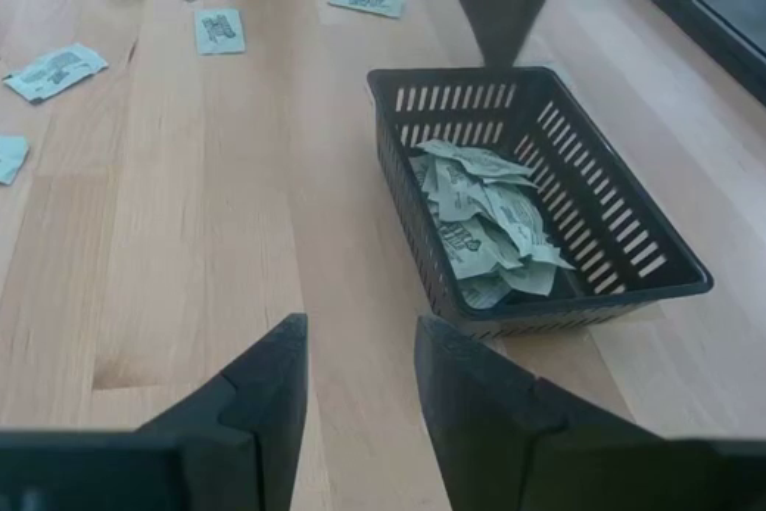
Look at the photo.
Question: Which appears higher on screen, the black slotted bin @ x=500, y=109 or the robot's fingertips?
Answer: The black slotted bin @ x=500, y=109.

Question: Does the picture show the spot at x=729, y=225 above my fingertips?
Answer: Yes.

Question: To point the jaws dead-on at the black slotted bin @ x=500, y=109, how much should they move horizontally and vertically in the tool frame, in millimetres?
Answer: Right: 98 mm / up: 43 mm.

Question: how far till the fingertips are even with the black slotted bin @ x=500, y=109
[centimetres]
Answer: Approx. 21 cm.

